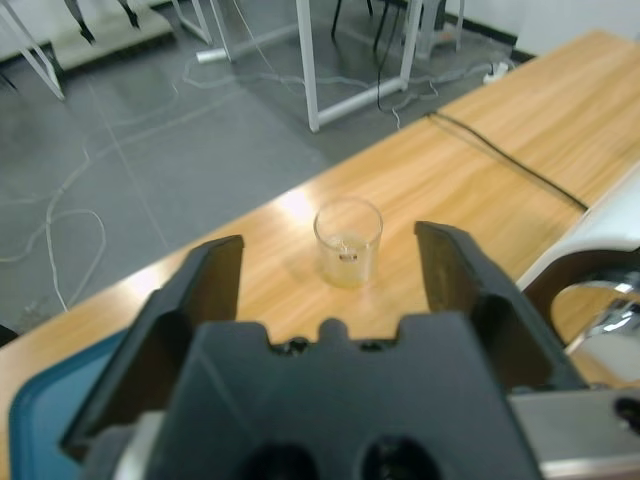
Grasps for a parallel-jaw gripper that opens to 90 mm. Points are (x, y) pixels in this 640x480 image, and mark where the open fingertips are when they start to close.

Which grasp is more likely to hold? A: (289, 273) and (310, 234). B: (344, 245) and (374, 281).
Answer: B

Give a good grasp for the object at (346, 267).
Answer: [[306, 259], [388, 264]]

